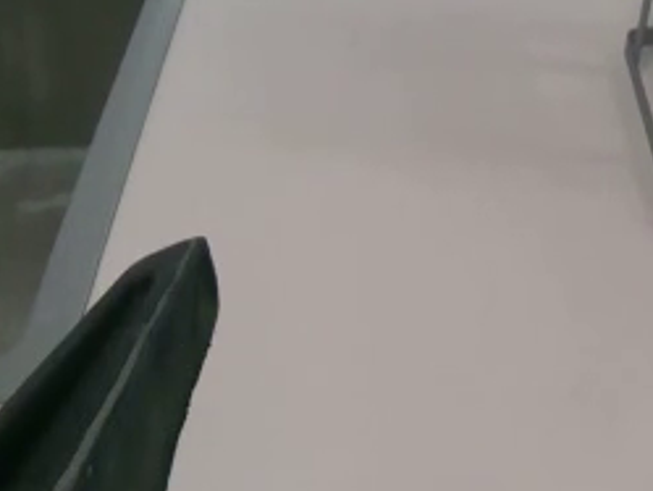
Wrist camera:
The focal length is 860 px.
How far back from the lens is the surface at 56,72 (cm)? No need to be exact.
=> 70 cm from the camera.
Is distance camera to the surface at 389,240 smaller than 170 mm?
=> no
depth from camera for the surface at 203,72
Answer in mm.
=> Around 498 mm.
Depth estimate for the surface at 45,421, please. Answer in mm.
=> Maybe 97 mm.
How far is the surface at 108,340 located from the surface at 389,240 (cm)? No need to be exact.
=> Straight line: 29 cm.
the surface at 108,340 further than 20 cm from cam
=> no
